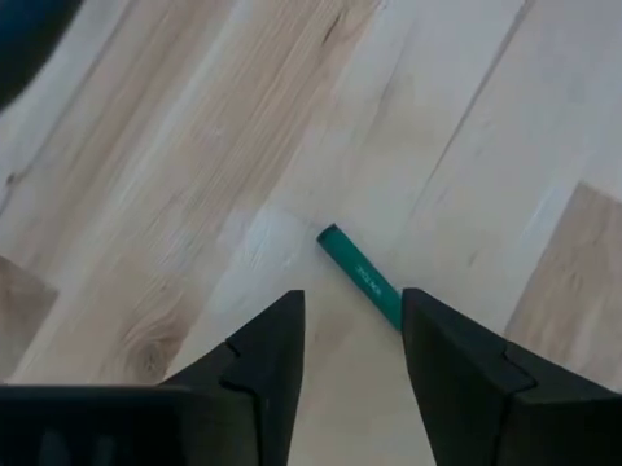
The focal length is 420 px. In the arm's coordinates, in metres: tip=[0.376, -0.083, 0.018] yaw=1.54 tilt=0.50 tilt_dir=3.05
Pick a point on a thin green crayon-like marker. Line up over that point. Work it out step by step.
Thin green crayon-like marker: pixel (360, 275)
Going straight down, the gripper lands at: (346, 307)
Error right in the image ~ 0.005 m
Error up in the image ~ 0.010 m
Image right, in the arm's axes = (cos(yaw), sin(yaw)) = (cos(1.54), sin(1.54)) = (0.031, 1.000)
Image up, in the arm's axes = (-sin(yaw), cos(yaw)) = (-1.000, 0.031)
Move = error right * image right + error up * image up = 0.005 * (0.031, 1.000) + 0.010 * (-1.000, 0.031) = (-0.010, 0.005) m
New position = tip + move = (0.376, -0.083) + (-0.010, 0.005) = (0.366, -0.078) m
Distance to move = sqrt((-0.010)**2 + 0.005**2) = 0.011 m
Lined up before the move (within 0.02 m)? 0.011 < 0.02, so yes
